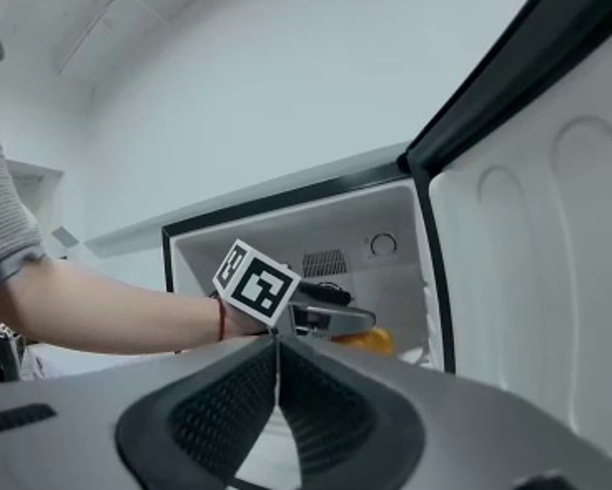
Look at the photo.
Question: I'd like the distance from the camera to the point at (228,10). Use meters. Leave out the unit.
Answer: 1.140

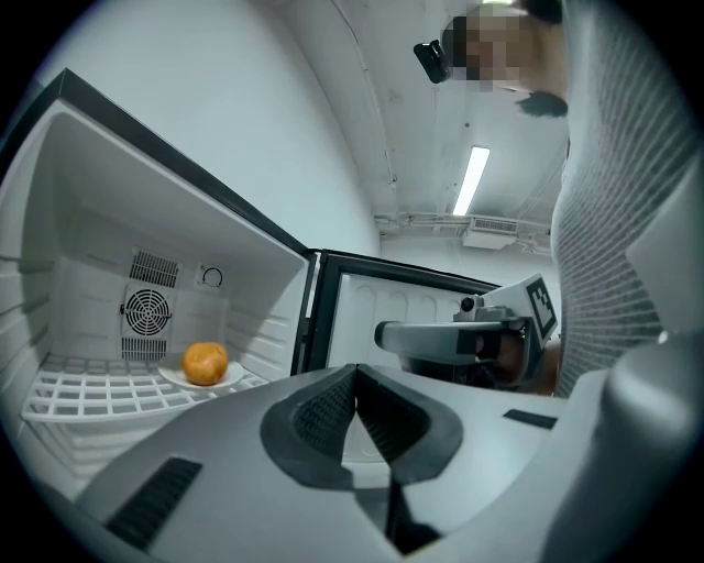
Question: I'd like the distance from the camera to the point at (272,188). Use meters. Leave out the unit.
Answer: 0.913

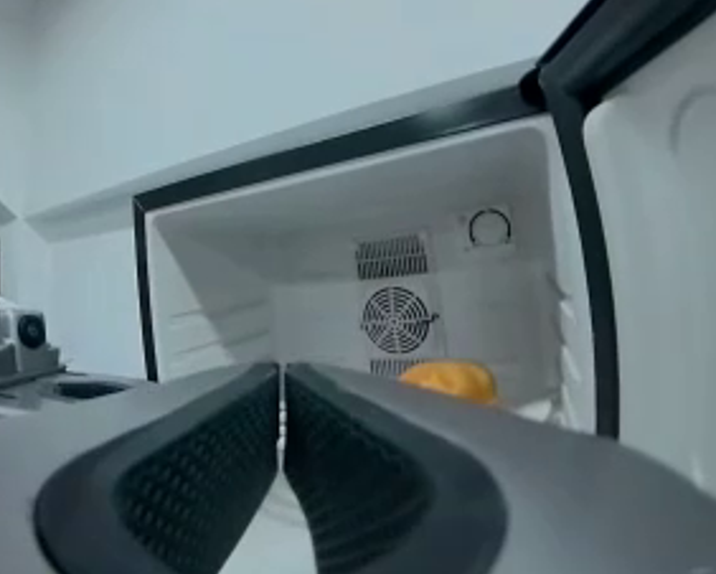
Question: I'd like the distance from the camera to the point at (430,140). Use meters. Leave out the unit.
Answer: 0.242

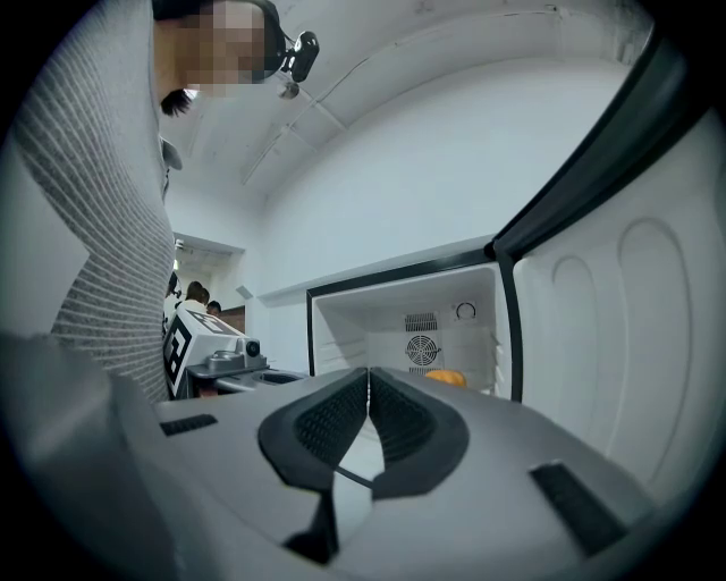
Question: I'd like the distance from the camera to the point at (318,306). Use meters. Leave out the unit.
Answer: 0.403

